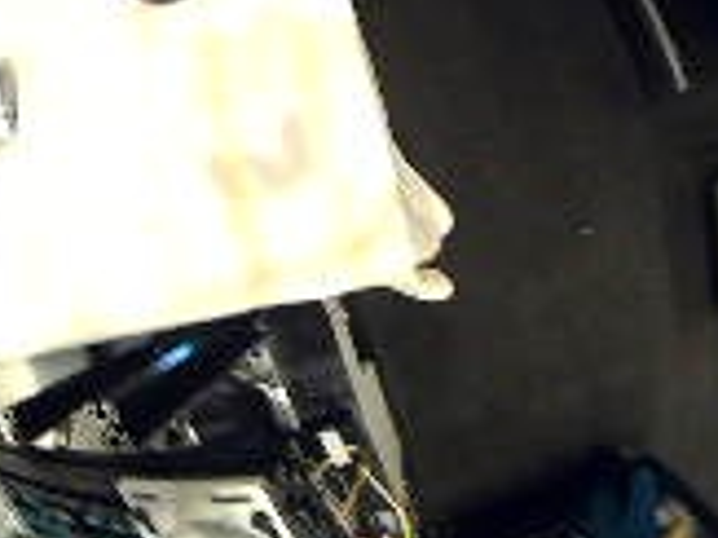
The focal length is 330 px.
- How far is the spot at pixel (451, 341) from the spot at pixel (284, 531) in m? Digits only.
= 0.731
- How far back from the lens is the spot at pixel (521, 504) in m? Digits only.
= 0.824
- Tell me the depth offset from the spot at pixel (284, 531) to the spot at pixel (451, 341). Use m. Digits only.
= 0.672
- Depth estimate for the spot at pixel (632, 68), please. Use m. Digits only.
= 0.733
- quick q: the spot at pixel (381, 474) farther from cam than the spot at pixel (645, 240)? Write 1 for yes and 0 for no.
= 0
